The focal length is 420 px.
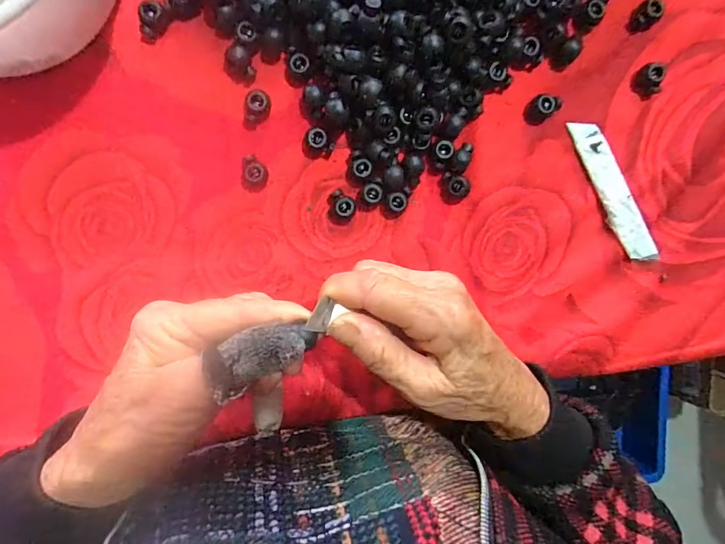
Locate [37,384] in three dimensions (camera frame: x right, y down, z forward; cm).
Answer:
(-20.3, 7.0, 26.1)

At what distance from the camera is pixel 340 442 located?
0.857 feet

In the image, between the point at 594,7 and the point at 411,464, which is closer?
the point at 411,464

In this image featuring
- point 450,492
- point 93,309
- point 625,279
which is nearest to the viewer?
point 450,492

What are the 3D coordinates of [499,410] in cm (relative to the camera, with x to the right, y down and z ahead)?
(7.1, 7.2, 21.8)

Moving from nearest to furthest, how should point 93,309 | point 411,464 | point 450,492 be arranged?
point 450,492 → point 411,464 → point 93,309

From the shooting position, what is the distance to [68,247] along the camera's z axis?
0.851 feet

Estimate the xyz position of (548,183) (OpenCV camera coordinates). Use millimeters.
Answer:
(122, -58, 275)

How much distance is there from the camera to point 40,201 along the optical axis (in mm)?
255

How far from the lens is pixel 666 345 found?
29.5 centimetres

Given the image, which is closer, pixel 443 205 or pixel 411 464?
pixel 411 464

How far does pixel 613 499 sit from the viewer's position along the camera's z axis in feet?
0.82

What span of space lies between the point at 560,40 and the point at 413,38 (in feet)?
0.32

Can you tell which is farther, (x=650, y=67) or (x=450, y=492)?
(x=650, y=67)

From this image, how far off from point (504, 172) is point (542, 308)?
3.71 inches

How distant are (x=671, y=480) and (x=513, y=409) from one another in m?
1.02

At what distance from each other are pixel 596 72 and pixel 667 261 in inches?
5.34

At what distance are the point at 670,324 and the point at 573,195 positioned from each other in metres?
0.12

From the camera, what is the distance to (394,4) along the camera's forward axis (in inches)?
9.18

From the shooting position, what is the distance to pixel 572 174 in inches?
10.90

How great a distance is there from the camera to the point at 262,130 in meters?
0.27

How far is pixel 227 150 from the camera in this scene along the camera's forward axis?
264 millimetres

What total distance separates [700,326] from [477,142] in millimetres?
205
